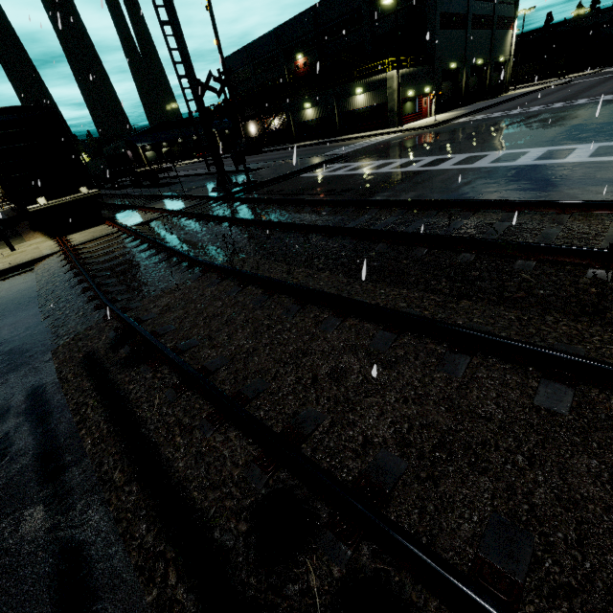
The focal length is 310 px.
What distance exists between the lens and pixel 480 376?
115 inches

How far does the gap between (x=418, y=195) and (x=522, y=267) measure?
18.9ft

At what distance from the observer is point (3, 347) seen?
19.6 ft

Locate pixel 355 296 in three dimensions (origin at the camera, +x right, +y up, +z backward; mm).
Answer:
(762, 155, -4734)

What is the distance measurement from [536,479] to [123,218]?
17701 mm

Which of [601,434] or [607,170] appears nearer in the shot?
[601,434]

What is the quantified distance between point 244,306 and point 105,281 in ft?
15.6

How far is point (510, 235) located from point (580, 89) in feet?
135

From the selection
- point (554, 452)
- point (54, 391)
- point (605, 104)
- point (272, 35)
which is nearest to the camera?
point (554, 452)

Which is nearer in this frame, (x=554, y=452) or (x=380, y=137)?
(x=554, y=452)

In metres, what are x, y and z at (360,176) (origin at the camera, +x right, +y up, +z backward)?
(2.46, 5.90, -13.94)

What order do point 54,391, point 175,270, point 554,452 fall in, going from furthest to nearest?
point 175,270, point 54,391, point 554,452

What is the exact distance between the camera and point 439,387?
2.93 meters

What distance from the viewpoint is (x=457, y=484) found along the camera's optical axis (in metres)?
2.18

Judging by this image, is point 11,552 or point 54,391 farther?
point 54,391

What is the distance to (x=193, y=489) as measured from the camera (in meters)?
2.58

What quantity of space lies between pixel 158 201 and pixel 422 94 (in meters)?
32.0

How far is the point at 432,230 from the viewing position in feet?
20.9

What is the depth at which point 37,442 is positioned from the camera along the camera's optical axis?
361cm

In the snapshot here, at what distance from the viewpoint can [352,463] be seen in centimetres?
246

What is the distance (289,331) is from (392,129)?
33.1 metres

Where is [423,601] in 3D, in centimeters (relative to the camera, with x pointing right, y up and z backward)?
(65, -163, -169)

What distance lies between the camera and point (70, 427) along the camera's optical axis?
3.71m
